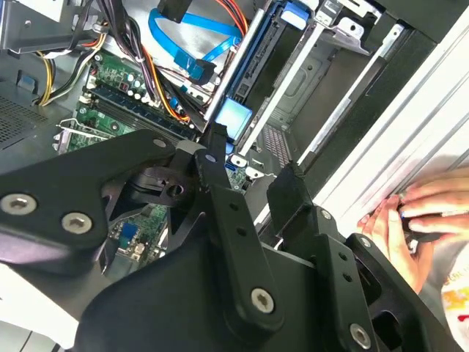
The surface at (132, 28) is seven centimetres above the table.
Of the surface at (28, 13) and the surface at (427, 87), the surface at (28, 13) is higher.
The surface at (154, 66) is six centimetres above the table.
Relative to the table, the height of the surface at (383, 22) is seventeen centimetres.
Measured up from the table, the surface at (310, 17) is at fifteen centimetres.
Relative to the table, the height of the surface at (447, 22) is seventeen centimetres.
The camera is thirty-seven centimetres above the table.
